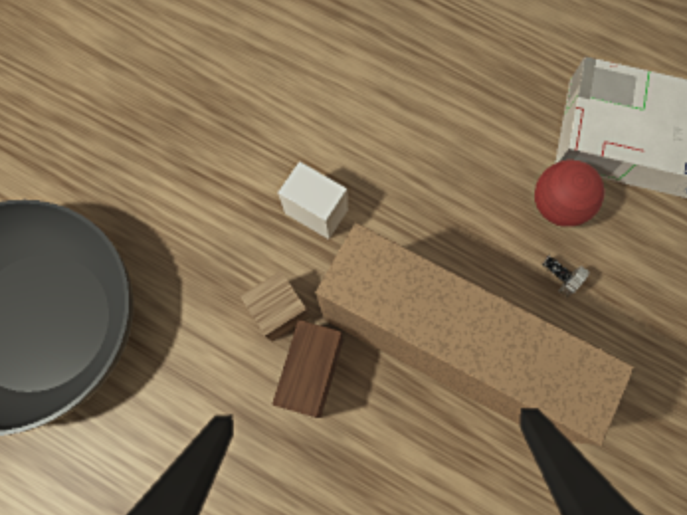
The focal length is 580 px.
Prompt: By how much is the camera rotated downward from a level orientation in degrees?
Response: 74

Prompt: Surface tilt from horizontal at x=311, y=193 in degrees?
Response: 0

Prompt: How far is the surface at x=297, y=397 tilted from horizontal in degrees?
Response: 0

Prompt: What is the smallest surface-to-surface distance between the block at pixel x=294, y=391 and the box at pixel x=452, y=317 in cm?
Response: 0.7

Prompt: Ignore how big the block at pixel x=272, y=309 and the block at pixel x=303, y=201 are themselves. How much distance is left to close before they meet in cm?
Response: 5.0

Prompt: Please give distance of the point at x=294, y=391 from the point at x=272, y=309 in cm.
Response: 6.8

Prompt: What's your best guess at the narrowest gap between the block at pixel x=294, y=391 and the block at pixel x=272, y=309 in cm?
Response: 0.7

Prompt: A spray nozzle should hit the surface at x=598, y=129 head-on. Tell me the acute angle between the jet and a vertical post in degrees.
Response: 0

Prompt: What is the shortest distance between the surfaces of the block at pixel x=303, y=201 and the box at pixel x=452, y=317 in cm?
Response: 3.3

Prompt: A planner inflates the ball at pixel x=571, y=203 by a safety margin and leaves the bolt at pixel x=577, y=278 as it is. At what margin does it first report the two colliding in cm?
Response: 2.6

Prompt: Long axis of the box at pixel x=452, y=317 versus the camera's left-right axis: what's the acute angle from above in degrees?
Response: 29

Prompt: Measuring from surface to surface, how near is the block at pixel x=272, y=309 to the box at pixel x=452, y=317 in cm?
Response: 1.3

